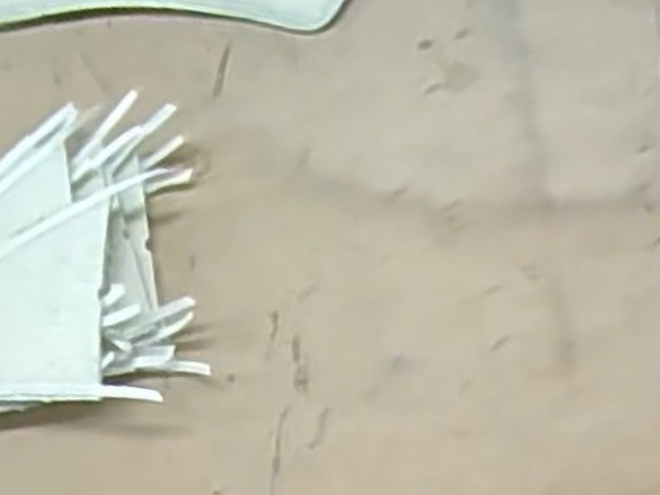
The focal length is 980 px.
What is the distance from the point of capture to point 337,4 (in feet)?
1.12

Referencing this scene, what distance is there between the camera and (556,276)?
1.031ft

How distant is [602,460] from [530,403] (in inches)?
1.11

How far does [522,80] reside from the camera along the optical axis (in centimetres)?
32.9

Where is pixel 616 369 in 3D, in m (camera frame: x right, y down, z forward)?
(0.090, 0.039, 0.307)

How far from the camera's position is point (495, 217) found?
12.66 inches

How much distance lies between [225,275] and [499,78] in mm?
112

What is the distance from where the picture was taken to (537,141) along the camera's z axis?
1.062 feet

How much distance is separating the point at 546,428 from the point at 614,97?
109 millimetres

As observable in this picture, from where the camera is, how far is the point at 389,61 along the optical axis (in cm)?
33.6

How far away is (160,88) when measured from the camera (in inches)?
13.61

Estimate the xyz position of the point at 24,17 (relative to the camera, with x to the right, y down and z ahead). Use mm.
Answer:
(-109, -80, 358)

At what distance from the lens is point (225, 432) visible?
1.058 ft

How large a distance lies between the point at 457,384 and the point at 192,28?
15.4 cm

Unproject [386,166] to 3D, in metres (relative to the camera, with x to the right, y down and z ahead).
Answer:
(0.019, -0.026, 0.331)

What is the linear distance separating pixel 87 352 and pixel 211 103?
0.10 meters

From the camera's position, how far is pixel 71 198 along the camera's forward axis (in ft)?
1.06

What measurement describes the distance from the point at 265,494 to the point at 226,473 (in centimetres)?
1.5
